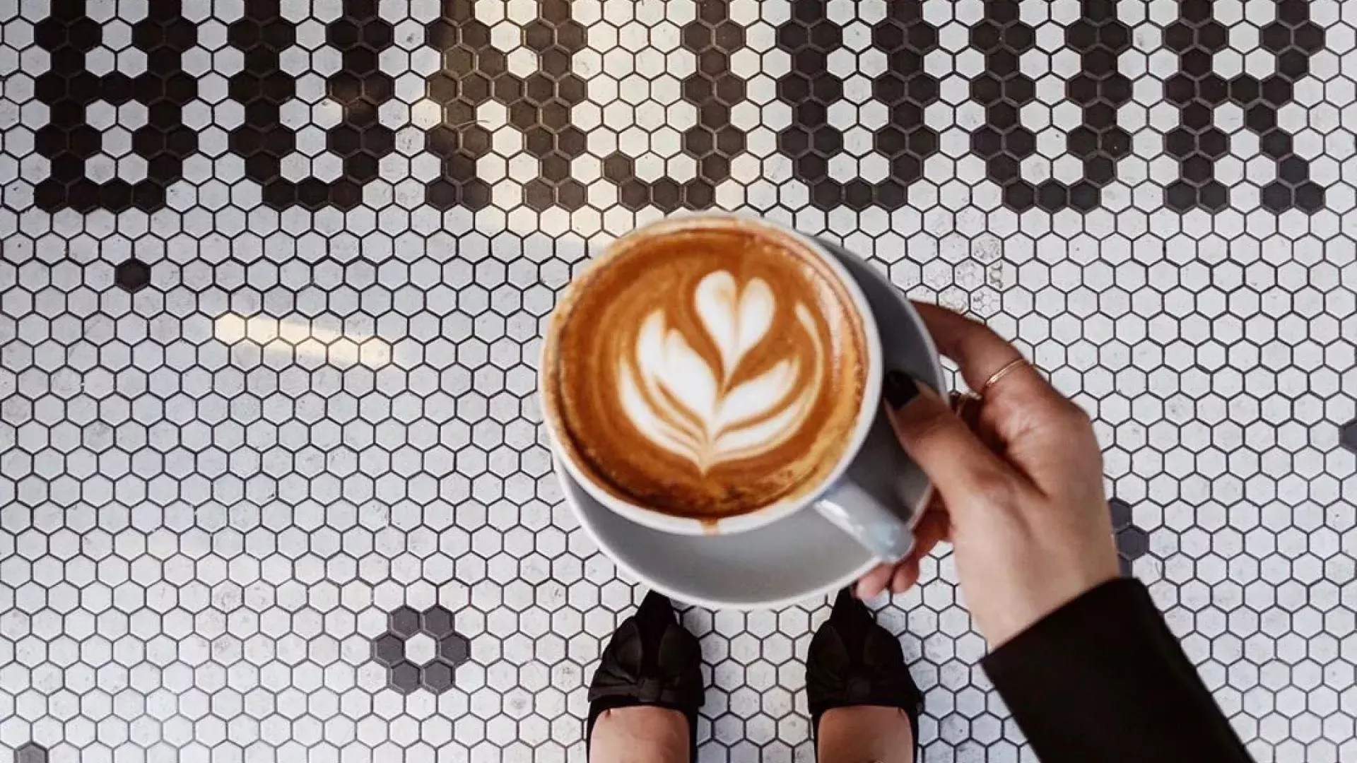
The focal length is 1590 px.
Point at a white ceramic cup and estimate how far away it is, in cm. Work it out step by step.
Position in the image: (832, 489)
Edges: (550, 323), (921, 505)
Size in pixels = √((921 − 550)² + (505 − 323)²) = 413 px
True size ≈ 14.3 cm
Depth = focal length × true size / size in pixels = 1590 × 14.3 / 413 = 55.1 cm
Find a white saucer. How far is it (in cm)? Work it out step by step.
Position in the image: (779, 542)
Edges: (673, 596), (931, 338)
Size in pixels = √((931 − 673)² + (596 − 338)²) = 365 px
True size ≈ 13.7 cm
Depth = focal length × true size / size in pixels = 1590 × 13.7 / 365 = 59.7 cm
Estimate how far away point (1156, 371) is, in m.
0.85
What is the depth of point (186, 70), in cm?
86.9
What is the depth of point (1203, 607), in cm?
85.3
